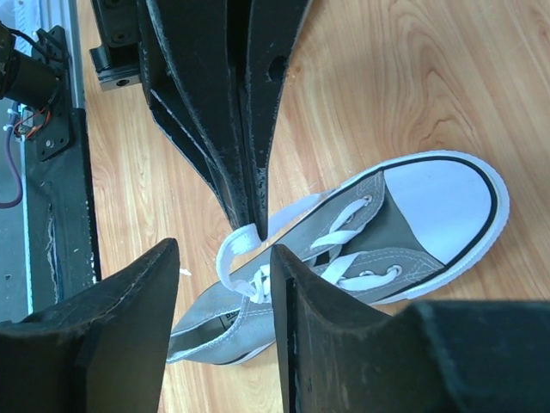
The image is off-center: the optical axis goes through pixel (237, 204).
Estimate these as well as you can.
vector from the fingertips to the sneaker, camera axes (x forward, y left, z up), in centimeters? [7.9, -10.7, 0.2]
